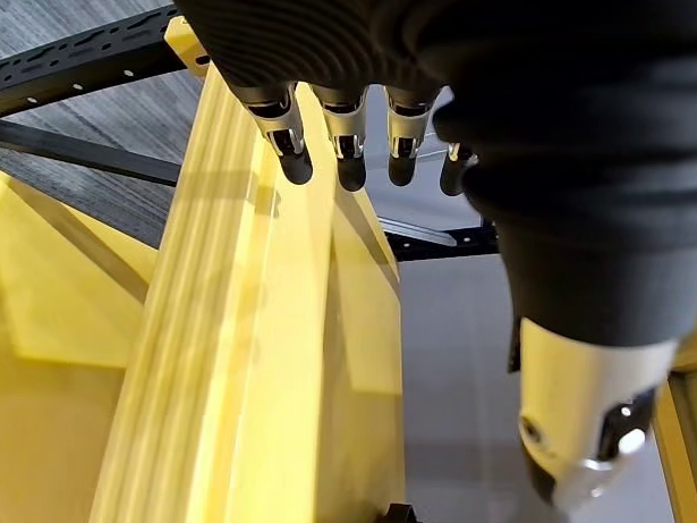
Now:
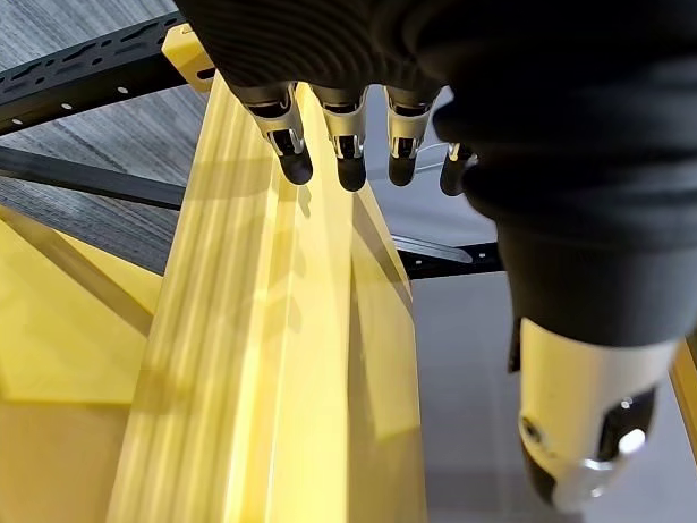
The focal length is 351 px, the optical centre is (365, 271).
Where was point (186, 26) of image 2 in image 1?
[185, 19]
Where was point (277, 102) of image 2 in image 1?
on the gripper
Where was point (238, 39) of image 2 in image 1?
on the gripper
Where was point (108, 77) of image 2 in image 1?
[116, 61]
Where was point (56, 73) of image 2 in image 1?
[68, 56]
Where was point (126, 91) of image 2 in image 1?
[131, 74]
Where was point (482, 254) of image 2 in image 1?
[467, 238]
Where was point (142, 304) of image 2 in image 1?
[143, 277]
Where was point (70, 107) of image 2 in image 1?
[81, 87]
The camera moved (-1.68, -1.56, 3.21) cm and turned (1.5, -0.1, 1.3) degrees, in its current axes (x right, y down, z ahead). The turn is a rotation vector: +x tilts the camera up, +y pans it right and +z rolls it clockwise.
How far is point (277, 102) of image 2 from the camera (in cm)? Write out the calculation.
Match in image 1: it moves with the camera, so can't triangulate
Depth ~ 11.0 cm
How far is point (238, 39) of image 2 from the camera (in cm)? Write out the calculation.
Match in image 1: it moves with the camera, so can't triangulate
Depth ~ 7.8 cm
